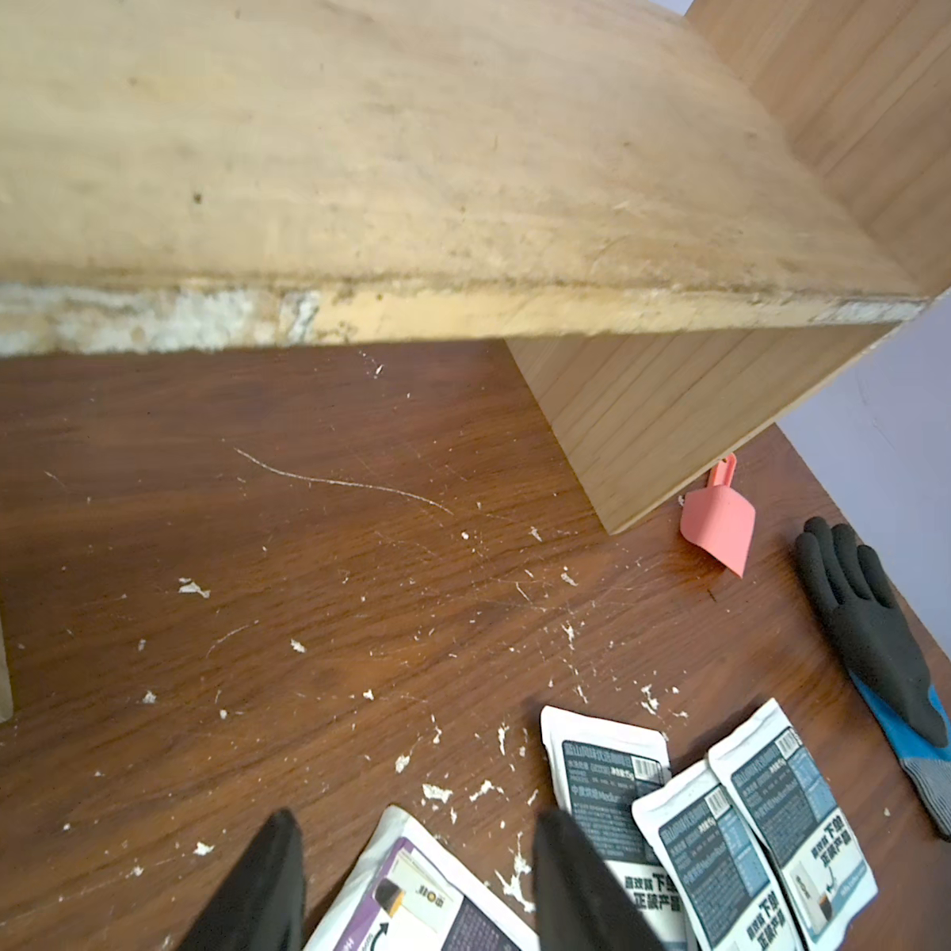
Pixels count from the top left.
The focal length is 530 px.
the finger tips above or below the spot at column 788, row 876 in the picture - Above.
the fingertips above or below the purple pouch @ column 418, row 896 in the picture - Above.
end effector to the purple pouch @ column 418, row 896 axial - 3.3 in.
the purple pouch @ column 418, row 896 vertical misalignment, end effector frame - 6.7 in down.
